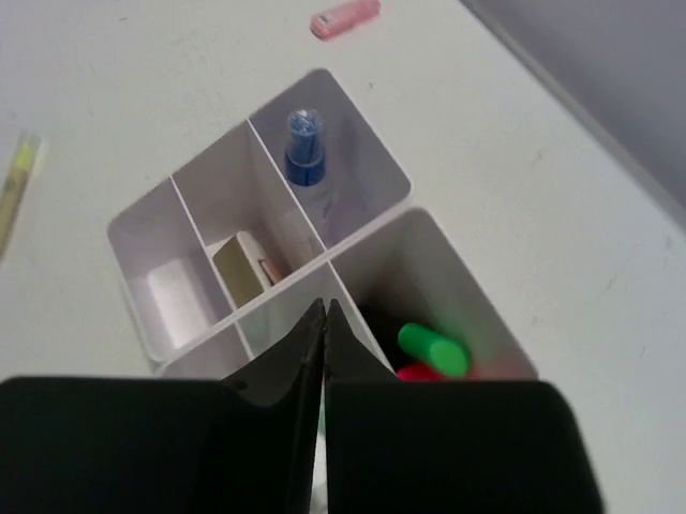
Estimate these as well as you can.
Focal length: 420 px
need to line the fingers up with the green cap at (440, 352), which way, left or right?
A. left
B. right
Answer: B.
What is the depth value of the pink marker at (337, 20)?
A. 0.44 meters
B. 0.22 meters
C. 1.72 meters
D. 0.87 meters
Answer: A.
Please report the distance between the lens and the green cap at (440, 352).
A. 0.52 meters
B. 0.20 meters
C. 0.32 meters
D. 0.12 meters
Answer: B.
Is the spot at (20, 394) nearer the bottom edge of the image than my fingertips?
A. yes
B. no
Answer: A.
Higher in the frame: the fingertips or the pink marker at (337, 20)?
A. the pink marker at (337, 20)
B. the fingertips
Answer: A.
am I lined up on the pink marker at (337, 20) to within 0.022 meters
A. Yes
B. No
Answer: B.
